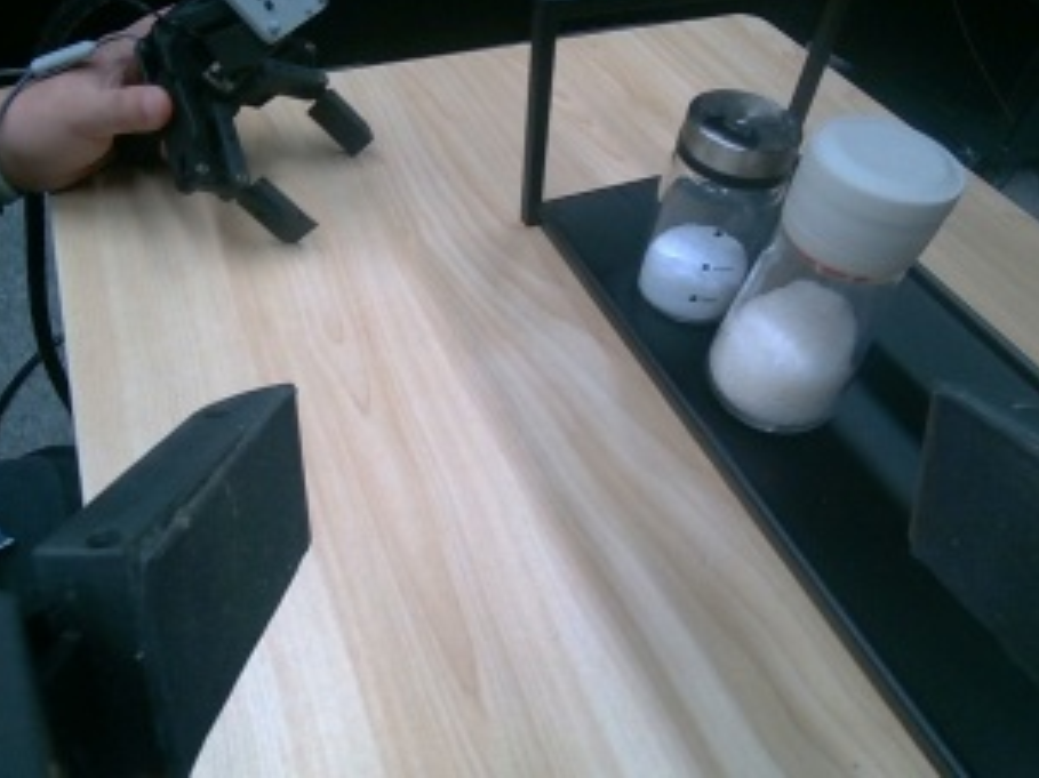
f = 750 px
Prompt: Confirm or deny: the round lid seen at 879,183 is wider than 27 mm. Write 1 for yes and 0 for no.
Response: 1

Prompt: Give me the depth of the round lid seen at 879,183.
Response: Roughly 25.7 cm

